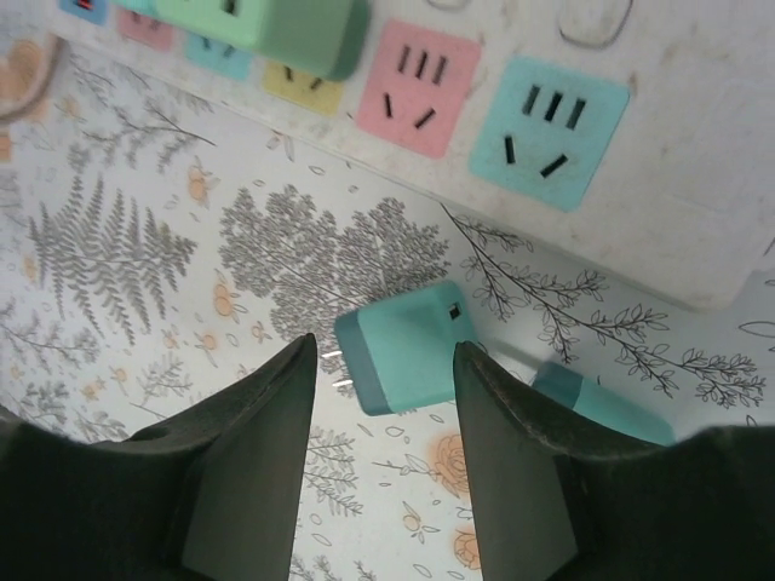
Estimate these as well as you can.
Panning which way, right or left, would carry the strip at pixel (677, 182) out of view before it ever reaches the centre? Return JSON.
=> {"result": "left"}
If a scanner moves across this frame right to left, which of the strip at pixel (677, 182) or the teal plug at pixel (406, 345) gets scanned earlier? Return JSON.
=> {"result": "the strip"}
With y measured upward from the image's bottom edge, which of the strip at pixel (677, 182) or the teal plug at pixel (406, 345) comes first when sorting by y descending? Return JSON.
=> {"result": "the strip"}
